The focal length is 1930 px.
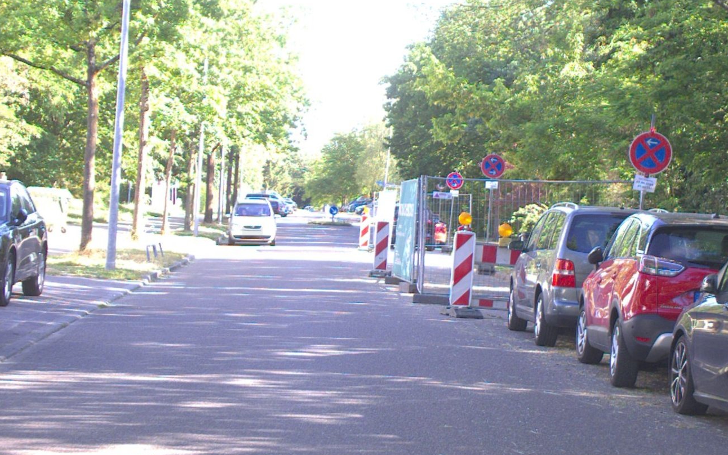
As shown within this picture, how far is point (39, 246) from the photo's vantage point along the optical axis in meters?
24.9

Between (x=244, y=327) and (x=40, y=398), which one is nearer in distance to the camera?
(x=40, y=398)

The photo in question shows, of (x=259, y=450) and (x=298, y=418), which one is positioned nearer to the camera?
(x=259, y=450)

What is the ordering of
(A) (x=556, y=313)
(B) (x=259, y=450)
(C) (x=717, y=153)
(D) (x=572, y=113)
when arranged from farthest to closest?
(D) (x=572, y=113) → (C) (x=717, y=153) → (A) (x=556, y=313) → (B) (x=259, y=450)

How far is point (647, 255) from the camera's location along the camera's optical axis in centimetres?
1762

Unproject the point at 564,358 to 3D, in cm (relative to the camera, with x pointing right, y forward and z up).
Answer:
(210, 2019, -136)

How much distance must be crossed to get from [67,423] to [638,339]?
5.81m

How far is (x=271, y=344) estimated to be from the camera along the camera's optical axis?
20118 millimetres

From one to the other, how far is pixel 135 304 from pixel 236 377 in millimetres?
10822

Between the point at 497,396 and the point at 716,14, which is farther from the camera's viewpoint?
the point at 716,14

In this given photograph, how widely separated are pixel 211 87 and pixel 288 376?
48621 millimetres

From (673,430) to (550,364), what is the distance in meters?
5.40

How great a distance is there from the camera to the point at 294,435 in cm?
1266

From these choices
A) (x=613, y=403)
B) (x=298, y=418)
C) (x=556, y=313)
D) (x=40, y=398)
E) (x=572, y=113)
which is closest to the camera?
(x=298, y=418)

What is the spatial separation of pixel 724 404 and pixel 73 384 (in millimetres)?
5179

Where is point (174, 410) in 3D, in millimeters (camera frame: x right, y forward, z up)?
(-1373, 13971, -1315)

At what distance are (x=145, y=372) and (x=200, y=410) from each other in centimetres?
299

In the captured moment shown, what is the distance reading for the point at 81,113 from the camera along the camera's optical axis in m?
75.6

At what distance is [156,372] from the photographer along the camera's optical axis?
1692 cm

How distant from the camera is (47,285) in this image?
26897 mm

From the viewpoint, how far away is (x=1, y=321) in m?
20.4

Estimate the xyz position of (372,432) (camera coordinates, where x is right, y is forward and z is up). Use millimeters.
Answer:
(55, 12932, -1362)

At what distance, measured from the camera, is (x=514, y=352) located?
2054 centimetres
